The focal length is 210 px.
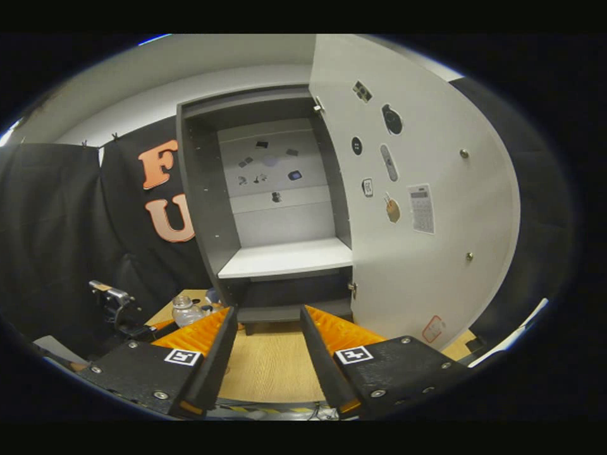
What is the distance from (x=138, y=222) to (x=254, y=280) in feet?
2.563

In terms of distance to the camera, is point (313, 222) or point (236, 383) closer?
point (236, 383)

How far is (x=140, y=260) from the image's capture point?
0.877 metres

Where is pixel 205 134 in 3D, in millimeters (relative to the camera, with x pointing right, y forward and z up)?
(-315, 562, 369)

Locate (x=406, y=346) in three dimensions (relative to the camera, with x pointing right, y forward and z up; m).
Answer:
(0.054, 0.073, -0.063)

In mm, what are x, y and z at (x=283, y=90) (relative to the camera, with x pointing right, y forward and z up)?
(-33, 455, 447)

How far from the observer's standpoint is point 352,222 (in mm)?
476

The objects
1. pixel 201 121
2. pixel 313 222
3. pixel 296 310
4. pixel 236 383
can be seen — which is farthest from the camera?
pixel 313 222

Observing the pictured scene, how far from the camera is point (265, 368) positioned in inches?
17.03

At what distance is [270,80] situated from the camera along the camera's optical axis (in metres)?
0.938

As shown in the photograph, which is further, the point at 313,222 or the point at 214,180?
the point at 313,222

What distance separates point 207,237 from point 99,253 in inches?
35.14

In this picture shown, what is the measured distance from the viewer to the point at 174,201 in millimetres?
922

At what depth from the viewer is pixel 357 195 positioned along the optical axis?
0.411 m

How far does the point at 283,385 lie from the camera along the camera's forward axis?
36.5cm

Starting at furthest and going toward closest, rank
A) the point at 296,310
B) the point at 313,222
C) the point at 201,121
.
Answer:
the point at 313,222, the point at 296,310, the point at 201,121

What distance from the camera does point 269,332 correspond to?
60.3 cm

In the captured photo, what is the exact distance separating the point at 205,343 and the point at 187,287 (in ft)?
3.941

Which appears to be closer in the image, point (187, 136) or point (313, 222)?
point (187, 136)

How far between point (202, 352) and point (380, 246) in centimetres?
33.3

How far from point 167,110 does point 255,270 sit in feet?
4.134

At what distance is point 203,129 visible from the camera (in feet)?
1.784

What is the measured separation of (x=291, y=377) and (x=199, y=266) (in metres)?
0.886
